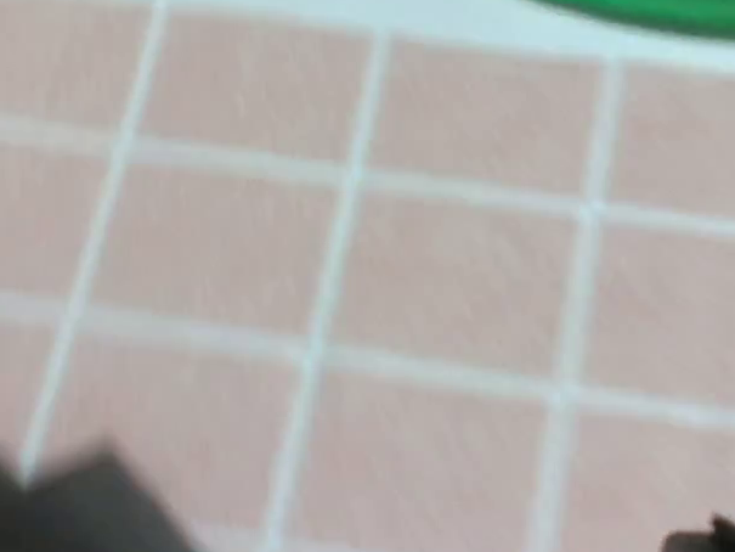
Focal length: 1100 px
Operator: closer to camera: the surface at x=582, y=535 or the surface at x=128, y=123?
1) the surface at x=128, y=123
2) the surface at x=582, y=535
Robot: 2
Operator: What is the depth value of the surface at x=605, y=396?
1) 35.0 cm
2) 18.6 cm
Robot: 2
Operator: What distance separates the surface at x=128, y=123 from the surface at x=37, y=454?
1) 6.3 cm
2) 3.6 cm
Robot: 1
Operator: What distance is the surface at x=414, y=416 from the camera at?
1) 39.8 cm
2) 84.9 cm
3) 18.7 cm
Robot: 3
